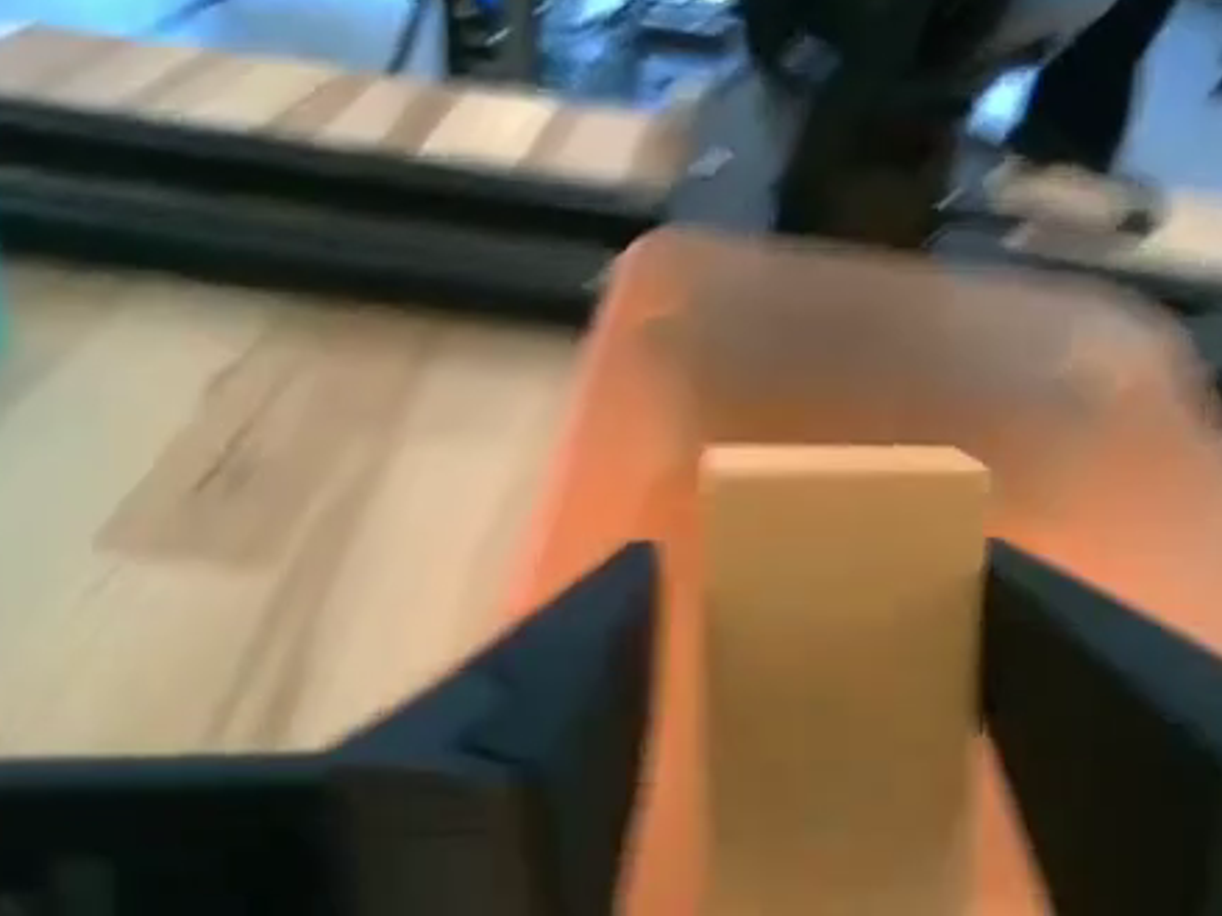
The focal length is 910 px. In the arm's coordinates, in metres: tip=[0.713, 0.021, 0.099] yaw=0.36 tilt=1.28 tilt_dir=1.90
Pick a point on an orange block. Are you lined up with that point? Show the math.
Orange block: at (847, 650)
Spot straight below the gripper: (807, 581)
Offset right in the picture ≈ 0.002 m
Offset up in the picture ≈ -0.016 m
Picture right, in the arm's axes = (cos(yaw), sin(yaw)) = (cos(0.36), sin(0.36)) = (0.936, 0.352)
Picture up, in the arm's axes = (-sin(yaw), cos(yaw)) = (-0.352, 0.936)
Move = offset right × picture right + offset up × picture up = 0.002 × (0.936, 0.352) + (-0.016) × (-0.352, 0.936) = (0.008, -0.014) m
Goal = tip + move = (0.713, 0.021) + (0.008, -0.014) = (0.721, 0.007) m
Length of the move = √(0.008² + (-0.014)²) = 0.016 m
Lined up (within 0.02 m)? 0.016 < 0.02, so yes
